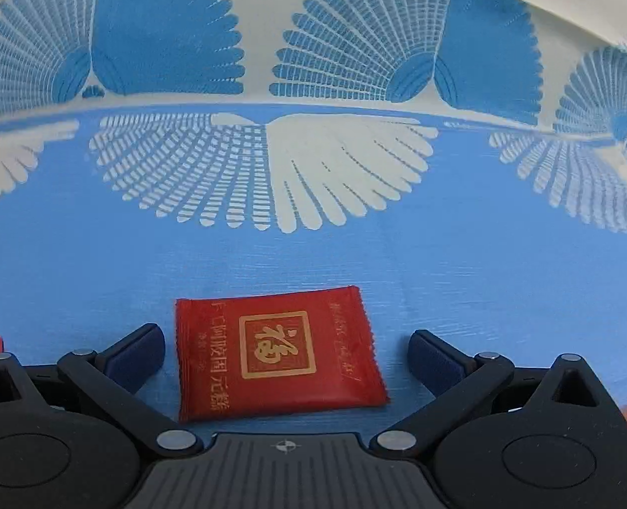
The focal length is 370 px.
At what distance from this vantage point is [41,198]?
0.20 metres

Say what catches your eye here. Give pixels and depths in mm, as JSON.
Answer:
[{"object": "red packet", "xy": [278, 354], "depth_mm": 136}]

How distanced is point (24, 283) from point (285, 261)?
0.448ft

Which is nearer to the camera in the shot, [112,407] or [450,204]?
[112,407]

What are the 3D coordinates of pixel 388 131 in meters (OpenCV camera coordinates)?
(0.058, -0.094, 0.274)

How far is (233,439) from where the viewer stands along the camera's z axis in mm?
57

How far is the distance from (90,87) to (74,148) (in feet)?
0.21

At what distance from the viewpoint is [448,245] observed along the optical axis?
191mm

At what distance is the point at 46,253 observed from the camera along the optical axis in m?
0.17

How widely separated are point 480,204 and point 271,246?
134 mm

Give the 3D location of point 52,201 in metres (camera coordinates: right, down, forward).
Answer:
(-0.166, -0.033, 0.195)

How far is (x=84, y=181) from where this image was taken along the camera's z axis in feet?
0.69

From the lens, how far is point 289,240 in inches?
7.31

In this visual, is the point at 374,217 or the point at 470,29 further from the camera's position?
the point at 470,29

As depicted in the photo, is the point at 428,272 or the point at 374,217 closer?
the point at 428,272

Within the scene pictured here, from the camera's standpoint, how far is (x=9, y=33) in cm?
20.5

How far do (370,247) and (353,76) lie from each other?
0.18 meters

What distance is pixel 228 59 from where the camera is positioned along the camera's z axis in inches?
10.48
